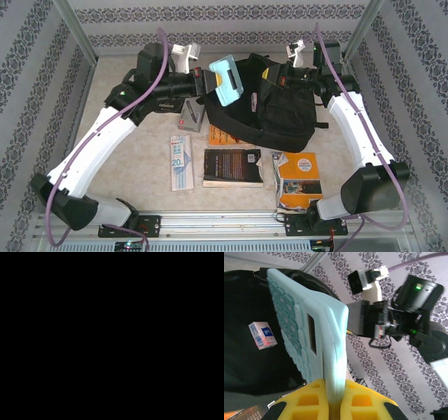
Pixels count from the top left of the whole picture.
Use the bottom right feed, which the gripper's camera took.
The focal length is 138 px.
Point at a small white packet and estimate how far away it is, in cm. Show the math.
Location: (262, 335)
Edge pixels: (256, 322), (268, 347)
Span in pixels = √((268 - 256)² + (347 - 322)²) = 28 px
Actual span ≈ 7.7 cm
Distance from the camera = focal length · actual span / span in pixels = 138 · 7.7 / 28 = 38.0 cm
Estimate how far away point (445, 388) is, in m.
0.29
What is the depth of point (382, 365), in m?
0.73
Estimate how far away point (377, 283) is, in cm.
25.5
